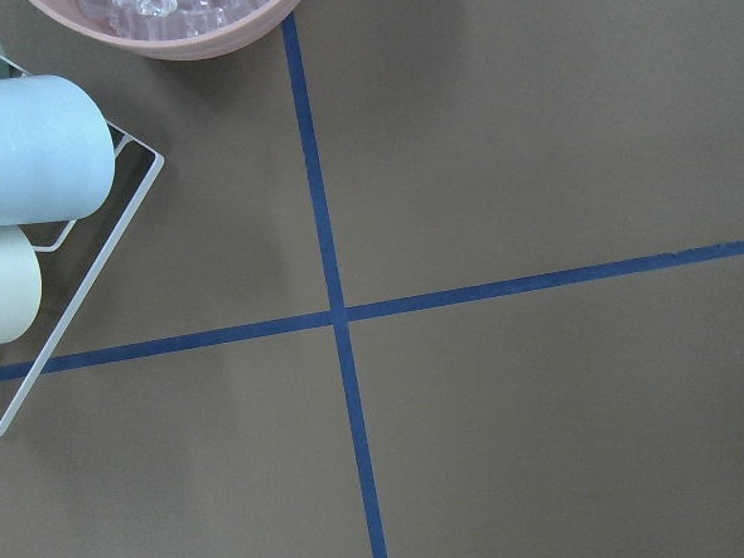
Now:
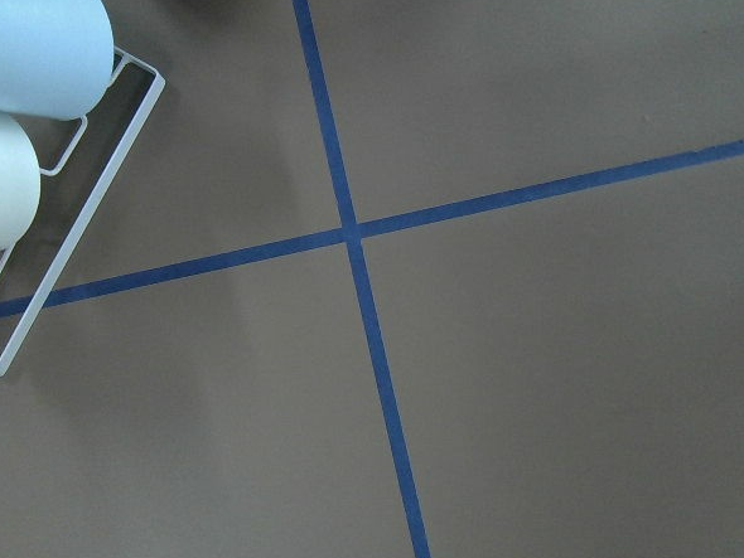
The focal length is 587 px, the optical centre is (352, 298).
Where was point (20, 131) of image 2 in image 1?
[21, 236]
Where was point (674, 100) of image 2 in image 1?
[657, 202]
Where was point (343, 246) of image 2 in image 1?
[331, 328]
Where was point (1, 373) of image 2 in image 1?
[1, 433]
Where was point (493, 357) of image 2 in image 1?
[467, 439]
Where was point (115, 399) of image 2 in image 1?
[108, 463]
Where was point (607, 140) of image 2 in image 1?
[589, 238]
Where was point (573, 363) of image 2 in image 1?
[542, 449]
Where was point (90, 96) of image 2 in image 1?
[90, 205]
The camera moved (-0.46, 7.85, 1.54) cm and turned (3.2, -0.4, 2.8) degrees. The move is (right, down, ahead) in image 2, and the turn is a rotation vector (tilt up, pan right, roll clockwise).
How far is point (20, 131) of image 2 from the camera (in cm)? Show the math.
Match in image 1: (21, 236)
Lens distortion: small
Without the rotation = (21, 236) rotated by (-3.2, 0.4, -2.8) degrees = (26, 285)
Parallax in y = 285 - 131 = 154 px
Pixels from centre = 285 - 298 = -13 px
Depth = (focal length · move down - pixels from centre · move ahead) / parallax = (587 · 7.85 - (-13) · 1.54) / 154 = (4607.95 - (-20.02)) / 154 = 4627.97 / 154 = 30.1 cm
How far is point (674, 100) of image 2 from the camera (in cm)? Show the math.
Match in image 1: (657, 202)
Lens distortion: small
Without the rotation = (657, 202) rotated by (-3.2, 0.4, -2.8) degrees = (655, 220)
Parallax in y = 220 - 100 = 120 px
Pixels from centre = 220 - 298 = -78 px
Depth = (focal length · move down - pixels from centre · move ahead) / parallax = (587 · 7.85 - (-78) · 1.54) / 120 = (4607.95 - (-120.12)) / 120 = 4728.07 / 120 = 39.4 cm
